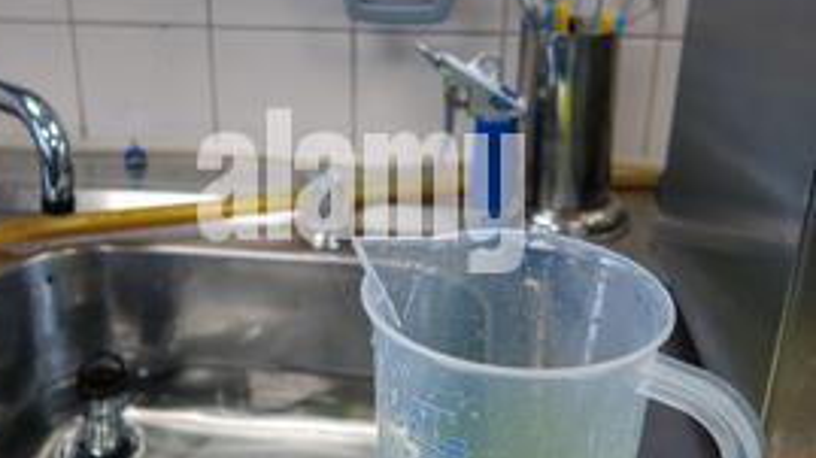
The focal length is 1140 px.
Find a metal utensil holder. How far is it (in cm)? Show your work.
Location: (568, 131)
Edge pixels: (562, 34), (577, 235)
Apparent size = sqrt((577 - 562)^2 + (235 - 34)^2) = 202 px
True size: about 15.0 cm
Depth = focal length * true size / apparent size = 1140 * 15.0 / 202 = 84.7 cm
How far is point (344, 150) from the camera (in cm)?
103.7
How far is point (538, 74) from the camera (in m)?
0.836
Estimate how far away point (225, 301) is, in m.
0.891
